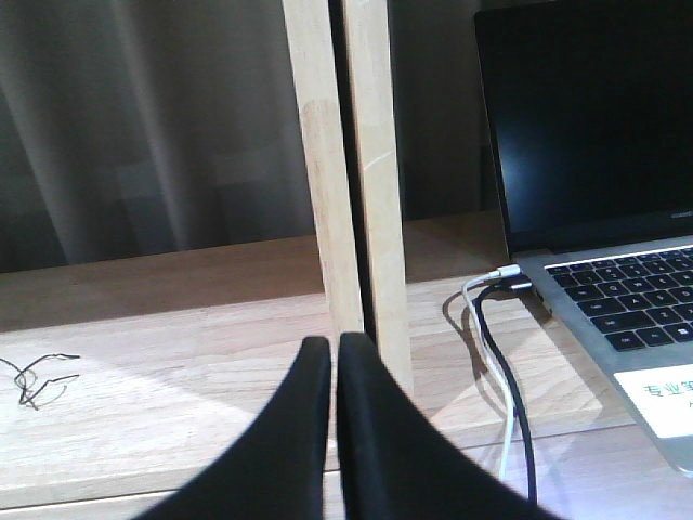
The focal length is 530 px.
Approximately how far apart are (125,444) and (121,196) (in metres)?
0.385

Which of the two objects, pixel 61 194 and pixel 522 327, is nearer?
pixel 522 327

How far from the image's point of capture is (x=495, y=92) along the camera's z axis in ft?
1.542

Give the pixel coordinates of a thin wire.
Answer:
(25,386)

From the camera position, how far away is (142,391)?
380 millimetres

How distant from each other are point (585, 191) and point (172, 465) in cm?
38.9

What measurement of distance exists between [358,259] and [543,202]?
0.819 ft

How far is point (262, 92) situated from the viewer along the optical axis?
2.022ft

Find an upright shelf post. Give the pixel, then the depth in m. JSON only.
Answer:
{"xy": [332, 184], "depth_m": 0.249}

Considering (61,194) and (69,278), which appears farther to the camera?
(61,194)

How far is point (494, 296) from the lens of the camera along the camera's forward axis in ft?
1.439

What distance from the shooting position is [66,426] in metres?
0.357

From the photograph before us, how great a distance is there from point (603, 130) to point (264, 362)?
0.348 metres

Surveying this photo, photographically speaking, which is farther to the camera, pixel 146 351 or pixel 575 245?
pixel 575 245

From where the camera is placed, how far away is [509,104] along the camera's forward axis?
18.50 inches

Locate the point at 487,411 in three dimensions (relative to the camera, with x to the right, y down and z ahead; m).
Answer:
(0.094, 0.105, 0.330)

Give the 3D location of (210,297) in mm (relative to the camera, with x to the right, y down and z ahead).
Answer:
(-112, 53, 491)

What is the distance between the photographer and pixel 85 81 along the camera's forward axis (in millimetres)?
594

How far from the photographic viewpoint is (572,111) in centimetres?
47.0
